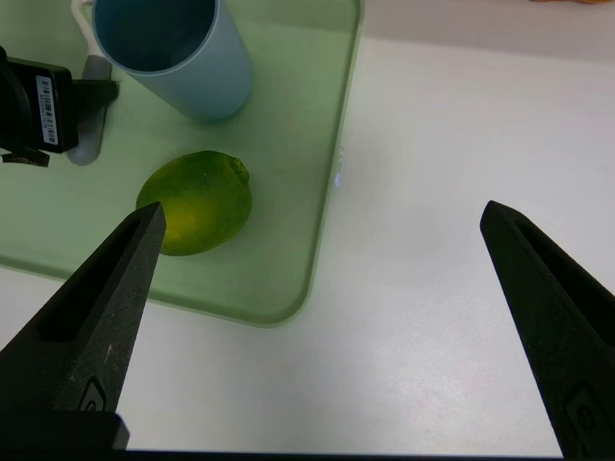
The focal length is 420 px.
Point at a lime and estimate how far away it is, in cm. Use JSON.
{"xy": [201, 189], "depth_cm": 26.1}
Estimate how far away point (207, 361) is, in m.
0.318
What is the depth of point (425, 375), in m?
0.296
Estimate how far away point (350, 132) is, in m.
0.311
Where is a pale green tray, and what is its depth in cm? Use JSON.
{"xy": [22, 218], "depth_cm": 34.3}
